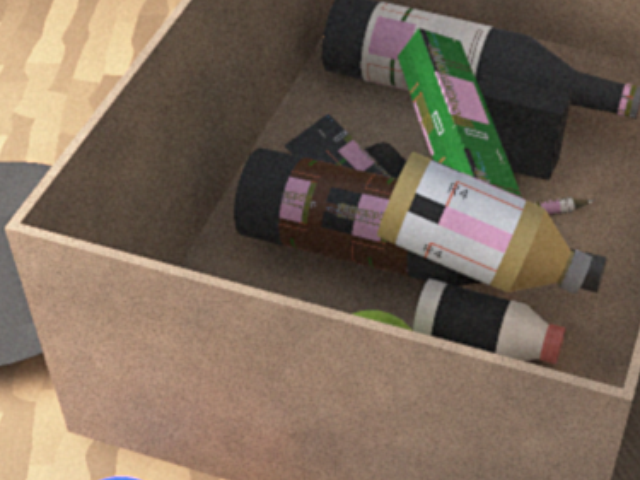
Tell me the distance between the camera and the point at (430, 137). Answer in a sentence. From the lens, the point at (430, 137) is about 100.5 centimetres away.
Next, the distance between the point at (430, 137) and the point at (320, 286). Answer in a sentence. The real-world distance between the point at (430, 137) and the point at (320, 286) is approximately 15.7 centimetres.
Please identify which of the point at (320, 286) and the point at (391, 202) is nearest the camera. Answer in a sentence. Of the point at (320, 286) and the point at (391, 202), nearest the camera position is the point at (391, 202).
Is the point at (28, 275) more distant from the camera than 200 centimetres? no
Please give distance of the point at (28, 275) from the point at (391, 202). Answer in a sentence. The Euclidean distance from the point at (28, 275) to the point at (391, 202) measures 25.0 centimetres.
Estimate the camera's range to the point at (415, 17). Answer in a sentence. The z-distance from the camera to the point at (415, 17) is 117.3 centimetres.
